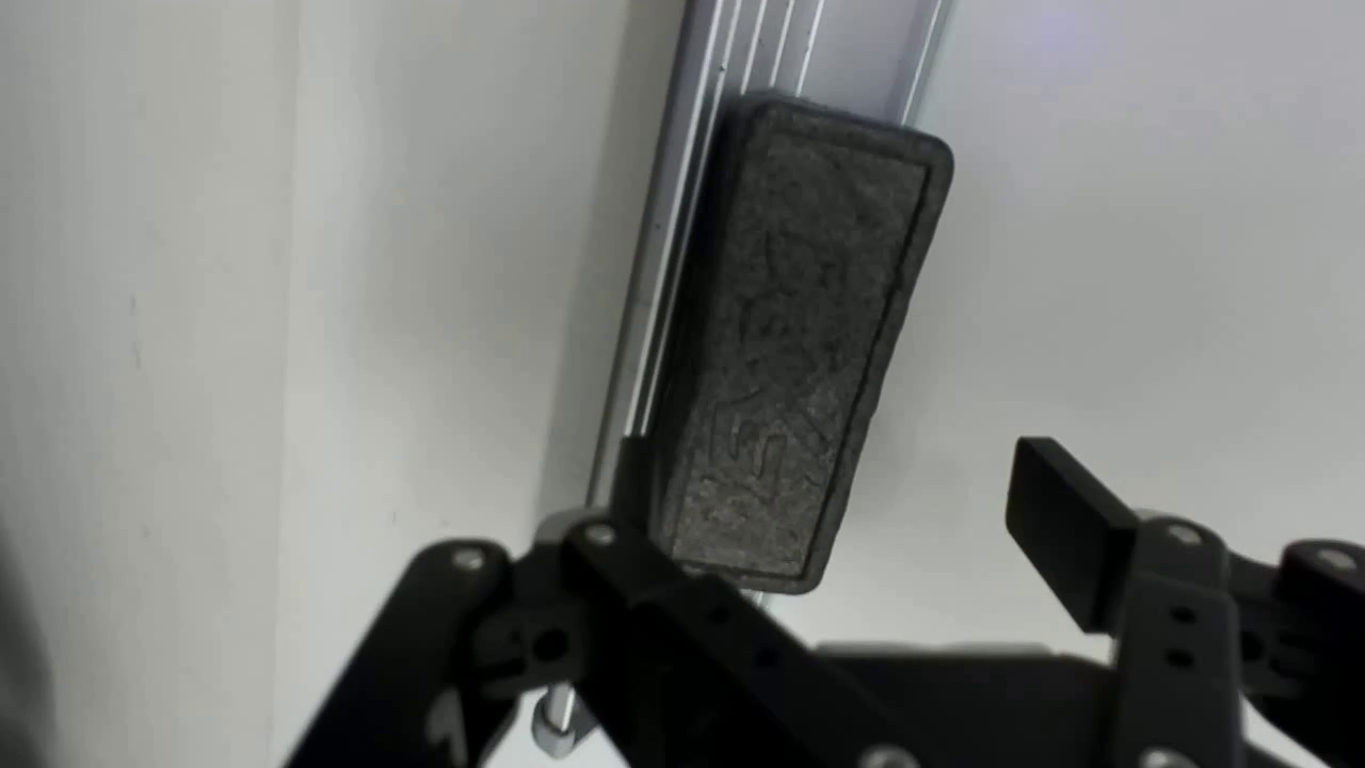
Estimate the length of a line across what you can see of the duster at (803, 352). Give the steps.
Physical size ≈ 5.5 cm
Edges: (672, 315), (884, 375)
Size in pixels = √((884 − 672)² + (375 − 315)²) = 220 px
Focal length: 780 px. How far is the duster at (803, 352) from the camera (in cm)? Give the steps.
Depth = focal length × physical size / size in pixels = 780 × 5.5 / 220 = 19.5 cm
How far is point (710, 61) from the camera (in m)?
0.171
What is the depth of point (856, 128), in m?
0.177
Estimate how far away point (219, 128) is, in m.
0.403
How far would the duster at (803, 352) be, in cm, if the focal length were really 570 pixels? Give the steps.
Depth = focal length × physical size / size in pixels = 570 × 5.5 / 220 = 14.2 cm
